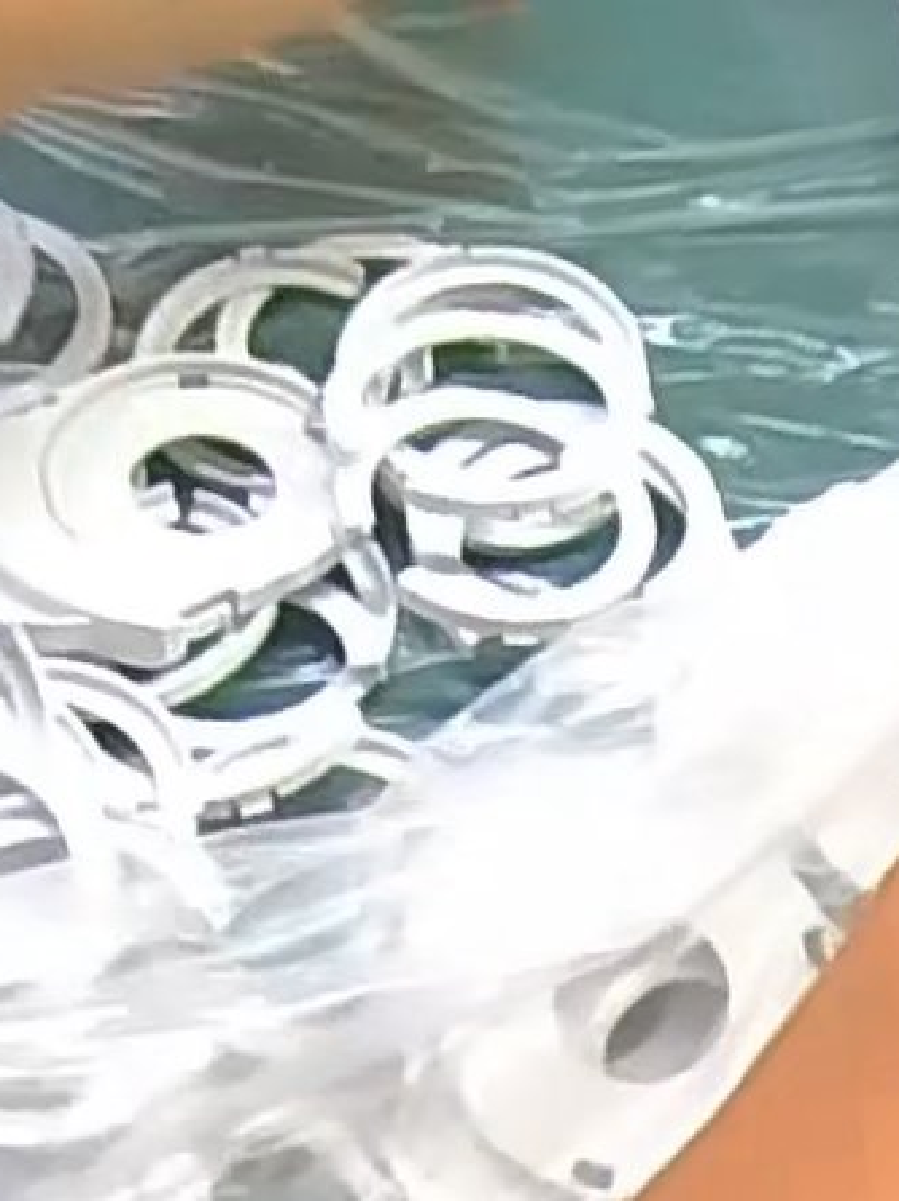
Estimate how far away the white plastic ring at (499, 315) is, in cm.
32.8
